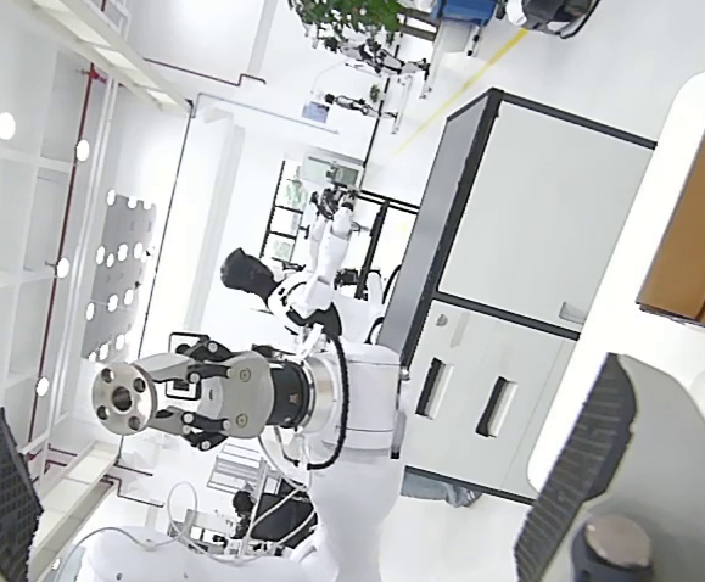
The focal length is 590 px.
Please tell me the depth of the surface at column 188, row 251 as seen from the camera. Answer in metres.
6.50
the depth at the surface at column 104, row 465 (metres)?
5.99
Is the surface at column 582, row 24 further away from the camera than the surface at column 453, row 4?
no
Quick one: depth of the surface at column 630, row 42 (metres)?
2.85
